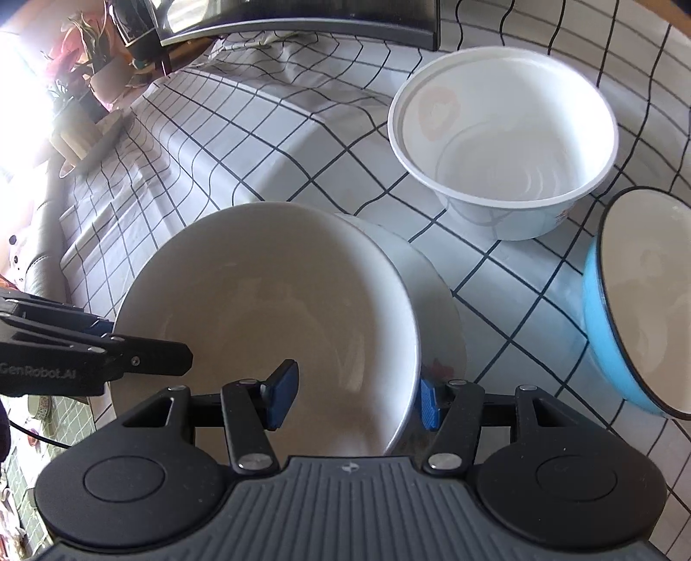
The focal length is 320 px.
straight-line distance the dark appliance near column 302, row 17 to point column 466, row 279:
32.2cm.
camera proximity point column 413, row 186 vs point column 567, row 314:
Point column 567, row 314.
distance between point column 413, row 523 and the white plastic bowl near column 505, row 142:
28.8cm.
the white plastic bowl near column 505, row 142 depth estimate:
23.9cm.
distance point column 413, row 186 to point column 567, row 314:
15.6cm.
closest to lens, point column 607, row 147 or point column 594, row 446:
Point column 594, row 446.
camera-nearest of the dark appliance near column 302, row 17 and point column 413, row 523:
Point column 413, row 523.
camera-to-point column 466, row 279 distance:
21.1cm.
